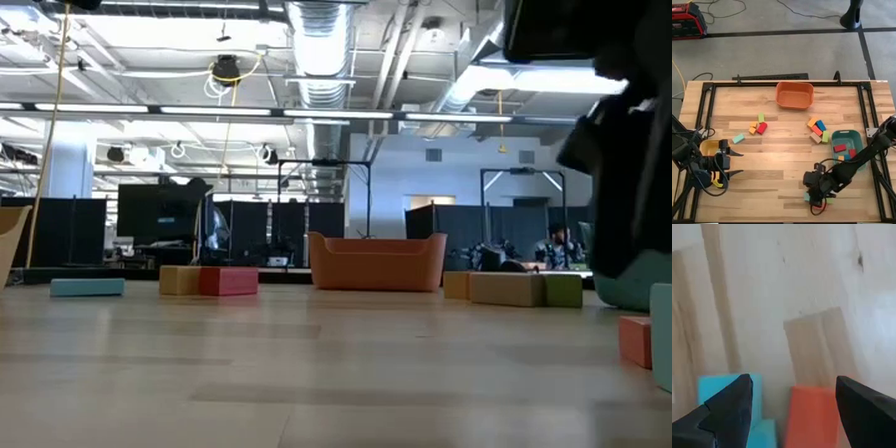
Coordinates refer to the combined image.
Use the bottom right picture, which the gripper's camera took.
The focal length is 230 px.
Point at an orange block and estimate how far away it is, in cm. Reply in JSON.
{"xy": [809, 422], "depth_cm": 12.5}
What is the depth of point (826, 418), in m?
0.124
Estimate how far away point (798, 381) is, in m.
0.146
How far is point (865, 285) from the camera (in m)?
0.142
